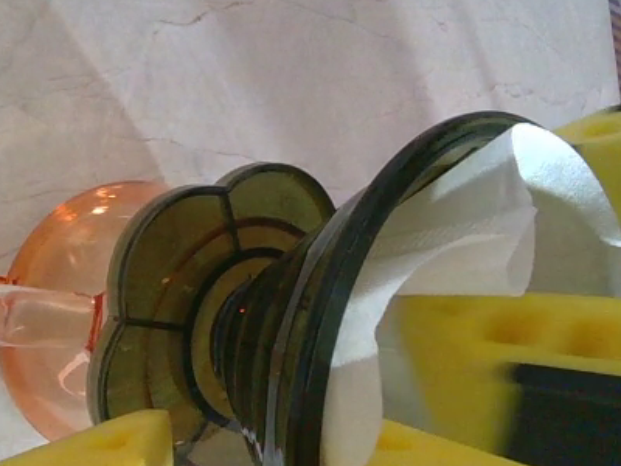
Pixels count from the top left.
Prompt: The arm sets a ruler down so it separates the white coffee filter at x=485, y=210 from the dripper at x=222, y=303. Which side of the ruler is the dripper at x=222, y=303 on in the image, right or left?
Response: left

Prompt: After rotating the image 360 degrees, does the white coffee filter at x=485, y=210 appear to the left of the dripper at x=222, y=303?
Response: no

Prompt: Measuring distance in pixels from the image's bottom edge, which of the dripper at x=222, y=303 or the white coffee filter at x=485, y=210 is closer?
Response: the dripper

